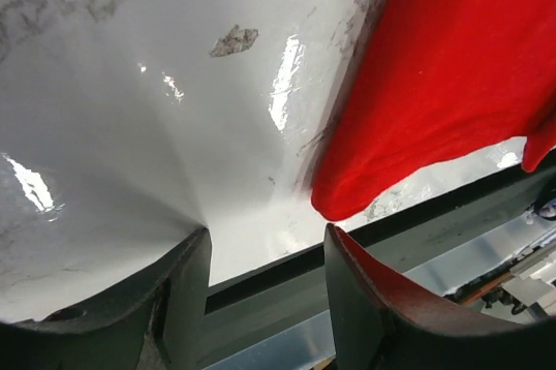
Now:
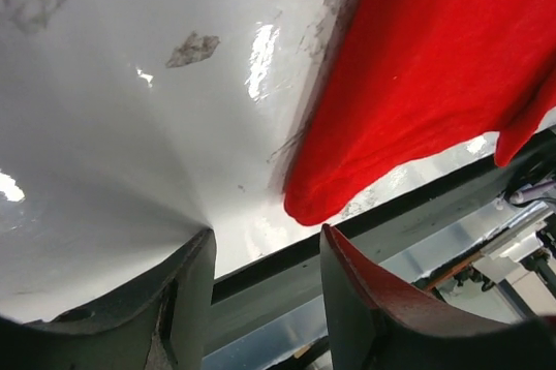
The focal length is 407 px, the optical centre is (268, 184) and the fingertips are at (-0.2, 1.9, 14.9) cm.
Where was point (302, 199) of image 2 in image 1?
[328, 193]
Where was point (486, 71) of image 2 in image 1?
[512, 73]
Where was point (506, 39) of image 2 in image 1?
[532, 41]
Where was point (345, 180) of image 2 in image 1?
[371, 177]
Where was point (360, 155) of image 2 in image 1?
[386, 152]
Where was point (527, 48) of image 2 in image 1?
[554, 50]
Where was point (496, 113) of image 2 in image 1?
[523, 116]
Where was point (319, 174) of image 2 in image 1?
[346, 169]
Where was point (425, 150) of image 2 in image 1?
[451, 152]
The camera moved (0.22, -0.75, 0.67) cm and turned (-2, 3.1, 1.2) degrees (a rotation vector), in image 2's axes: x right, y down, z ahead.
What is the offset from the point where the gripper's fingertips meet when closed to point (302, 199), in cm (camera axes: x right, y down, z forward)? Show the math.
Same point in image 1: (328, 193)
Lens distortion: small
Corrected for the turn = (328, 193) rotated by (2, -3.1, -1.2) degrees = (306, 178)
Shift in y = 178 - 199 = -21 px
Pixels from centre = 178 - 184 = -6 px
Depth = (focal length × move down - pixels from centre × move ahead) / shift = (407 × (-0.75) - (-6) × 0.67) / (-21) = (-305.25 - (-4.02)) / (-21) = -301.23 / (-21) = 14.3 cm
Right of the camera = (x - centre x) × depth / focal length = (302 - 268) × 14.3 / 407 = 1.2 cm
Down from the camera = (y - centre y) × depth / focal length = (199 - 184) × 14.3 / 407 = 0.5 cm
From the fingertips = (right, down, depth) - fingertips = (1.2, 0.5, 14.3) - (-0.2, 1.9, 14.9) = (1.4, -1.4, -0.6) cm
If I closed now, would that point be between the fingertips? maybe
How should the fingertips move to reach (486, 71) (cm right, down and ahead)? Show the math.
Same point in image 1: (512, 73)
Lens distortion: small
Corrected for the turn = (512, 73) rotated by (2, -3.1, -1.2) degrees = (483, 56)
Shift in y = 56 - 71 = -15 px
Pixels from centre = 56 - 184 = -128 px
Depth = (focal length × move down - pixels from centre × move ahead) / shift = (407 × (-0.75) - (-128) × 0.67) / (-15) = (-305.25 - (-85.76)) / (-15) = -219.49 / (-15) = 14.6 cm
Right of the camera = (x - centre x) × depth / focal length = (486 - 268) × 14.6 / 407 = 7.8 cm
Down from the camera = (y - centre y) × depth / focal length = (71 - 184) × 14.6 / 407 = -4.1 cm
From the fingertips = (right, down, depth) - fingertips = (7.8, -4.1, 14.6) - (-0.2, 1.9, 14.9) = (8.0, -6.0, -0.3) cm
If I closed now, would that point be between the fingertips? no
